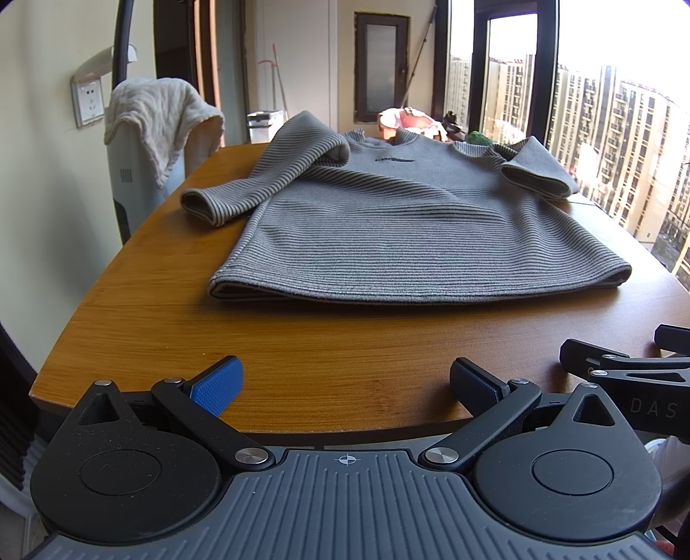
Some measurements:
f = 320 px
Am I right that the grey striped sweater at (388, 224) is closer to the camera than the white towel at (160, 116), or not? yes
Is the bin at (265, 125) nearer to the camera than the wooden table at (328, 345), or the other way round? the wooden table
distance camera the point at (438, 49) approximately 79 inches
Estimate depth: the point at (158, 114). approximately 14 inches
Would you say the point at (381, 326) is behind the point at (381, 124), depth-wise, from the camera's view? no
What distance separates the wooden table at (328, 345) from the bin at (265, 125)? approximately 79 inches
